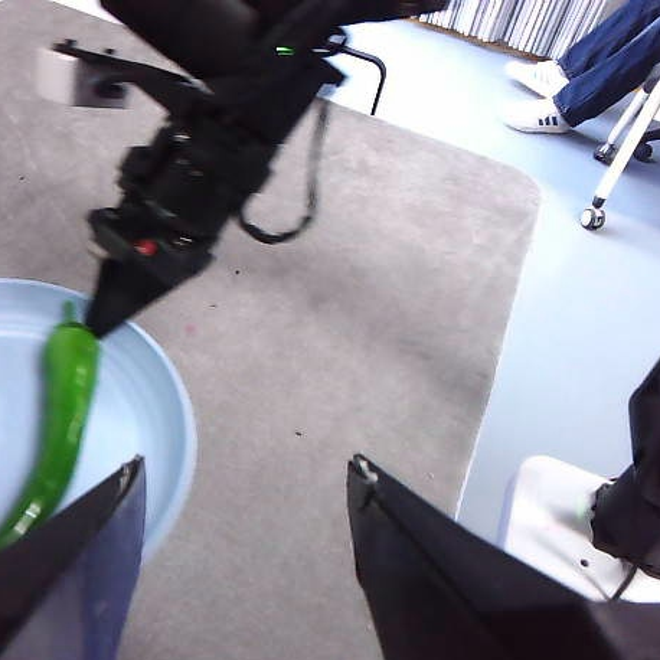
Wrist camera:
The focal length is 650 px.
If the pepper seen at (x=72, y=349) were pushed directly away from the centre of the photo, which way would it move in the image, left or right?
Left.

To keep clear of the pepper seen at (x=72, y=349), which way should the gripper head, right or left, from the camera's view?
Right.

